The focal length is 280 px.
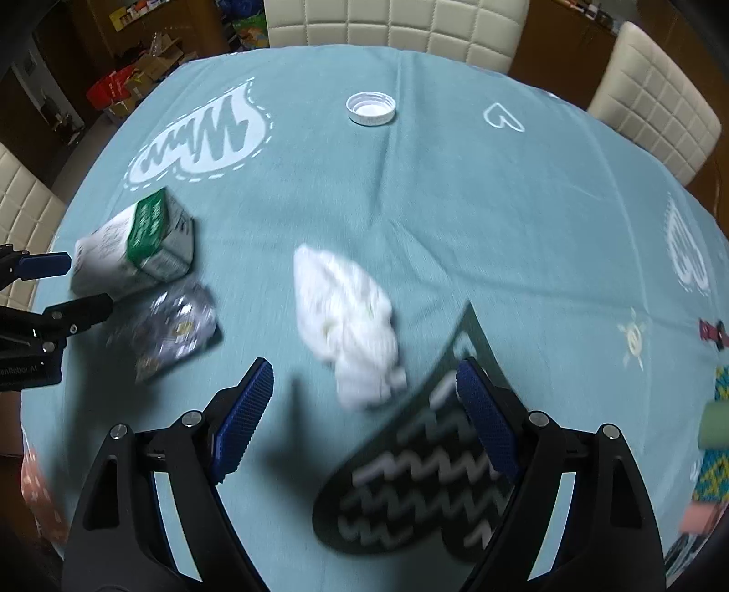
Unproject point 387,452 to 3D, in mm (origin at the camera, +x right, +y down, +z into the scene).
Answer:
(12, 84, 131)

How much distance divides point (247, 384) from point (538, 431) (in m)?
0.098

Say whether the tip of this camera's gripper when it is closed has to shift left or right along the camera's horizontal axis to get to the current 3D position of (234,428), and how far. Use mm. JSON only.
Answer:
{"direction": "left", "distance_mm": 42}

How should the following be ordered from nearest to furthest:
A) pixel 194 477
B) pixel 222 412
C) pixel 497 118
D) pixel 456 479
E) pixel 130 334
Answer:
pixel 194 477, pixel 222 412, pixel 456 479, pixel 130 334, pixel 497 118

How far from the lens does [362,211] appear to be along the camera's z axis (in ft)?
0.570

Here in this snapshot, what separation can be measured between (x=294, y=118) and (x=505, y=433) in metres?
0.258

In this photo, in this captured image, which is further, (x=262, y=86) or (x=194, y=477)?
(x=262, y=86)

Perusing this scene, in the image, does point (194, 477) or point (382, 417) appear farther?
point (382, 417)

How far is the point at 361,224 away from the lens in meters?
0.171

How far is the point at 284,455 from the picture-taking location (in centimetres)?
12.9

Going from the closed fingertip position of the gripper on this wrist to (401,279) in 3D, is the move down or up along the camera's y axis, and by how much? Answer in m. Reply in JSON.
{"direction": "up", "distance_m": 0.044}

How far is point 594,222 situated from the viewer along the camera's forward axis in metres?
0.177

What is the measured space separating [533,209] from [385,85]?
0.601 feet

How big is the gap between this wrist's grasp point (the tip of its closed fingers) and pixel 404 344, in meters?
0.029

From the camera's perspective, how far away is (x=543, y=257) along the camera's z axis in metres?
0.166

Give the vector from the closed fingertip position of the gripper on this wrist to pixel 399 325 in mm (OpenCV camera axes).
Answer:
(18, -19, 22)

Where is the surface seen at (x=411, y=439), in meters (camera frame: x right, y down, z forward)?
(0.025, 0.077, 0.133)

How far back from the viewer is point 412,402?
0.456ft

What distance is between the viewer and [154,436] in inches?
2.46

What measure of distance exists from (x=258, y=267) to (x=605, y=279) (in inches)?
10.05

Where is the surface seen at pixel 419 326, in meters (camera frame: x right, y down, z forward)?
(0.030, 0.018, 0.152)

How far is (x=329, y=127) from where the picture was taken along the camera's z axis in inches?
7.86

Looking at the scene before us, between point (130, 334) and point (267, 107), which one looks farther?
point (267, 107)

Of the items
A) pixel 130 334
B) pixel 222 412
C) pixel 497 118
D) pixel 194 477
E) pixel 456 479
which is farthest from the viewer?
pixel 497 118

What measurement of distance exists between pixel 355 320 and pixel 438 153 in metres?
0.149

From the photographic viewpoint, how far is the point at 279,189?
180mm

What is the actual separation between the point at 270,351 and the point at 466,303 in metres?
0.114
